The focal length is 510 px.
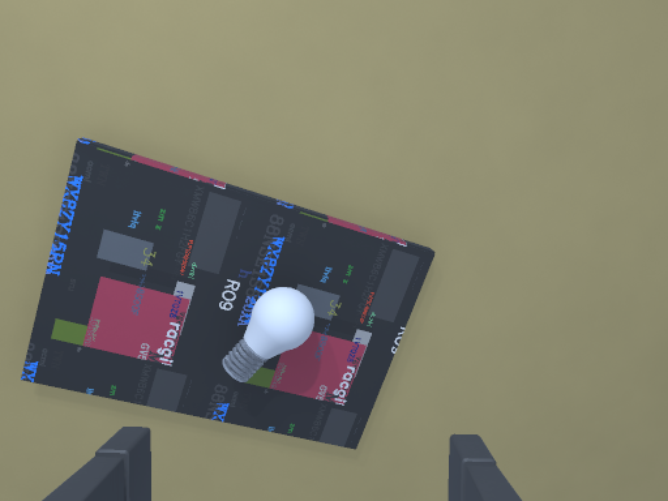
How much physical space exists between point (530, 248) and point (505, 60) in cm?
10.3

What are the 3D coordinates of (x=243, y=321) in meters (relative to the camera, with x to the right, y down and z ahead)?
(-0.047, 0.037, 0.266)

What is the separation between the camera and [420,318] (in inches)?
11.52

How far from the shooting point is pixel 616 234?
297mm

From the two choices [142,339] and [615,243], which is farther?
[615,243]

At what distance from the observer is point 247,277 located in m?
0.260

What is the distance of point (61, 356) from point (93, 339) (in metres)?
0.018

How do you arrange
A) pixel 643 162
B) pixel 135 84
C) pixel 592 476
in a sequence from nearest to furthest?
pixel 135 84
pixel 643 162
pixel 592 476

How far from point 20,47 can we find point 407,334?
23.6 cm

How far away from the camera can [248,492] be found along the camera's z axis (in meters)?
0.306

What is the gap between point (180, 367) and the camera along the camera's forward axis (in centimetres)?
26.8

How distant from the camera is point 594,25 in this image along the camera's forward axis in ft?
0.861

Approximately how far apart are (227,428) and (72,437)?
8.2 centimetres

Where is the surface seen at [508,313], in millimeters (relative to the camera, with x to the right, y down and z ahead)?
(102, 37, 301)

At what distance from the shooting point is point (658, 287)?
1.024 feet

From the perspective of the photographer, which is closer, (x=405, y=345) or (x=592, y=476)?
(x=405, y=345)

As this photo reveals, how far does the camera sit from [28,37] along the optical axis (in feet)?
0.738
